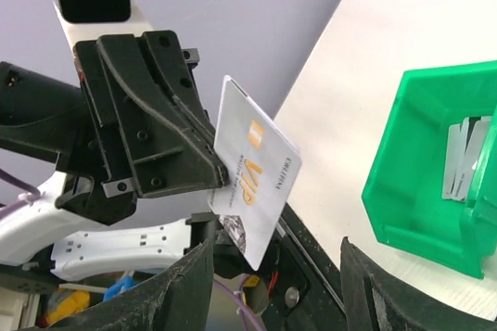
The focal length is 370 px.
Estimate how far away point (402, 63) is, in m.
0.489
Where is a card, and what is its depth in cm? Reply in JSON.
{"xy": [262, 160], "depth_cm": 15.2}
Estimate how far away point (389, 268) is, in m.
0.422
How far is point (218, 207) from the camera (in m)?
0.200
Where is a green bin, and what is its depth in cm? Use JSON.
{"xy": [452, 234], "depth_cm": 37.3}
